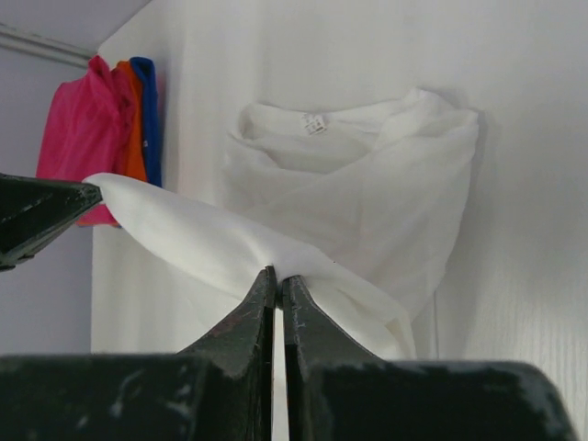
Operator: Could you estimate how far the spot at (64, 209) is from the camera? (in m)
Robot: 0.297 meters.
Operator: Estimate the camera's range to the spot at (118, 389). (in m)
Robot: 0.032 meters.
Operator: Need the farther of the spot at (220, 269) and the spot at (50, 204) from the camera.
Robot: The spot at (50, 204).
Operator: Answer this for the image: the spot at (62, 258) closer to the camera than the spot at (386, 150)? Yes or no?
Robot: No.
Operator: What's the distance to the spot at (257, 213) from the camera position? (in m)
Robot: 0.354 meters.
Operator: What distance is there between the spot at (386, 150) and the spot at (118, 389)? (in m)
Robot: 0.257 meters.
